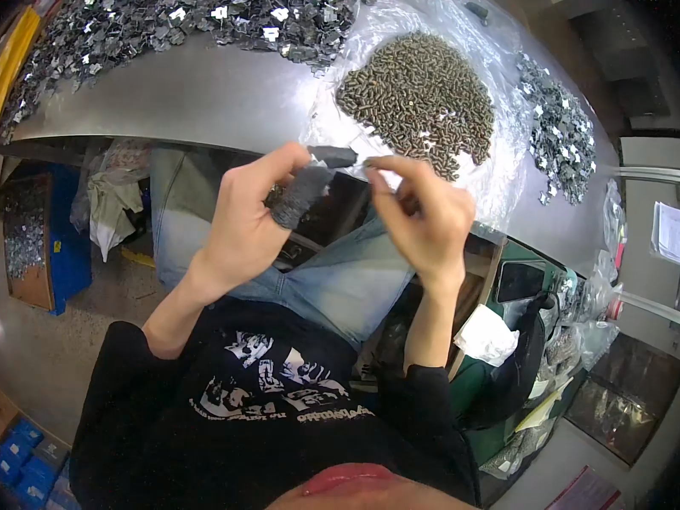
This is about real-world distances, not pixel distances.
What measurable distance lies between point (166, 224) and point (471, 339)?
57.8 cm

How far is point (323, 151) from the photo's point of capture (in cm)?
20.5

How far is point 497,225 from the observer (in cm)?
36.2

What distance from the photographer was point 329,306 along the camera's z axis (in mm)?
497

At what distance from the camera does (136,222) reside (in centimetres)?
56.8

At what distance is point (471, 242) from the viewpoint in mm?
539

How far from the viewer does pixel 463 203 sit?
19.2cm

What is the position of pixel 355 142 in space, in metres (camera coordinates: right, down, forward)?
(0.019, -0.132, 0.289)

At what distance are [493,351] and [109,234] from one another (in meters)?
0.89

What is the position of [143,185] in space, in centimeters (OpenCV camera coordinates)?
(-51.7, -19.1, 53.2)

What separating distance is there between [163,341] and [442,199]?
332mm

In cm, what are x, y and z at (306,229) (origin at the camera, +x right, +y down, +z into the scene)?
(-14.1, -10.5, 108.0)

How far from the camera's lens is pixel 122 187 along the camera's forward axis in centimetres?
48.6

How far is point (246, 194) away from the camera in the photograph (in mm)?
175

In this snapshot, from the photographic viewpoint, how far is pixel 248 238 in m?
0.19
